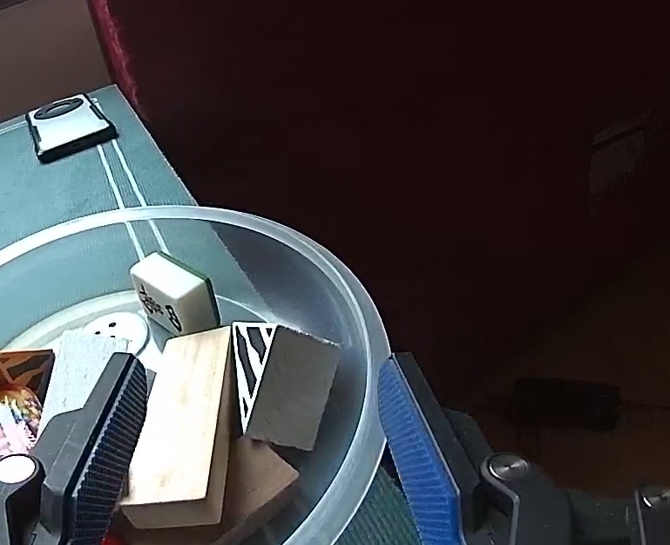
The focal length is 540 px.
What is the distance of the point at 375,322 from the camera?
0.200m

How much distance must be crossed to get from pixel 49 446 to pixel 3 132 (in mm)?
558

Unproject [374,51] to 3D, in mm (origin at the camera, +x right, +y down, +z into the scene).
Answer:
(53, -269, 620)

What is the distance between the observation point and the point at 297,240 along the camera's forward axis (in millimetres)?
245

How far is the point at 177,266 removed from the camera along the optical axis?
24.0cm

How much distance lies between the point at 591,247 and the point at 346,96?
0.752m

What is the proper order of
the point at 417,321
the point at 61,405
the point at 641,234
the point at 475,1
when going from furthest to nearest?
the point at 641,234, the point at 417,321, the point at 475,1, the point at 61,405

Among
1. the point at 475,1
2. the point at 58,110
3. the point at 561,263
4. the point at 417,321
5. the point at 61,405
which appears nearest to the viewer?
the point at 61,405

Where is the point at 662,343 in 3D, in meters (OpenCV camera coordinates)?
(0.746, 0.172, 1.053)

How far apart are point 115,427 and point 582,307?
124.9 cm

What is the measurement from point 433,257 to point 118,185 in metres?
0.564

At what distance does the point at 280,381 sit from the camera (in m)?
0.190

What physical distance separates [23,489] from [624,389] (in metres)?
1.139

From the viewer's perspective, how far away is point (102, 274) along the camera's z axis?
0.283m

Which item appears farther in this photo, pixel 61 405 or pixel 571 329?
pixel 571 329

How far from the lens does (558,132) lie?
878mm

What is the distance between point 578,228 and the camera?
1043 mm

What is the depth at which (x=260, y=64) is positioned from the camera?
557 mm

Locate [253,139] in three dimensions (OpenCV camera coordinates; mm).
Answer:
(-92, -151, 595)

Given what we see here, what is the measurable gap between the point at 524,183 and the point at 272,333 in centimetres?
79.4

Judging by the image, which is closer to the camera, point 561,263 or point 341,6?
point 341,6

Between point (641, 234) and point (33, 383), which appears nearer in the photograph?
point (33, 383)

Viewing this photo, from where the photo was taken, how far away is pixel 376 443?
6.33 inches
